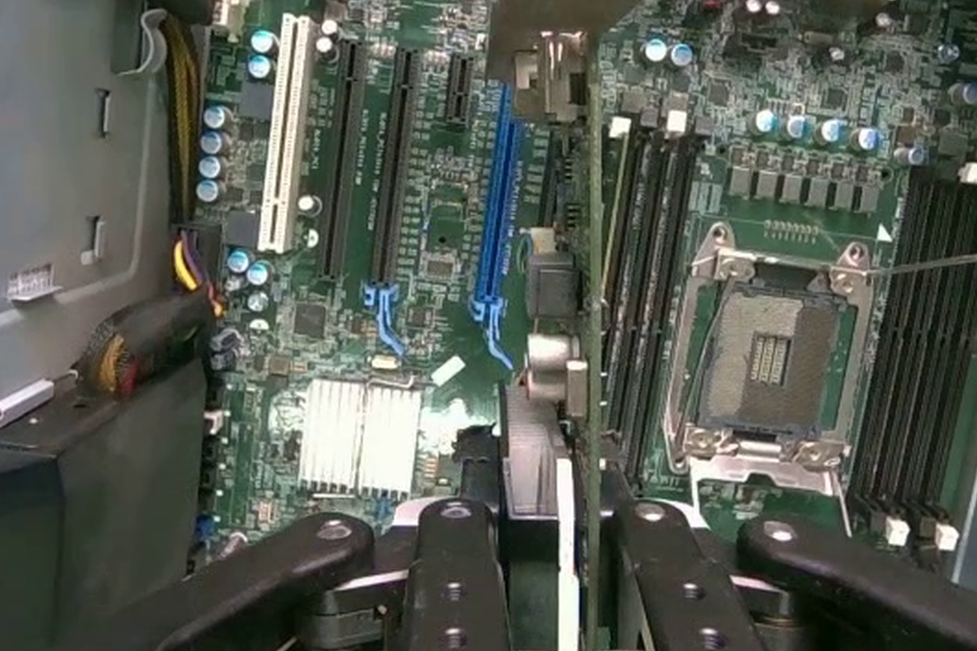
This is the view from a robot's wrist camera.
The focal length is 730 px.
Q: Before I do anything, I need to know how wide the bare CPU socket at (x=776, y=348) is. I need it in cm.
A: about 4.9 cm
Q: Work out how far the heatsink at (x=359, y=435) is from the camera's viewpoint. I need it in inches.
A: about 11.2 in
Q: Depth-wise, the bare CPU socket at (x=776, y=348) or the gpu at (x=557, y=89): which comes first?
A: the gpu
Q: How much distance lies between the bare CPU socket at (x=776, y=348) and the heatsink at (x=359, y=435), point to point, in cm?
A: about 16.9 cm
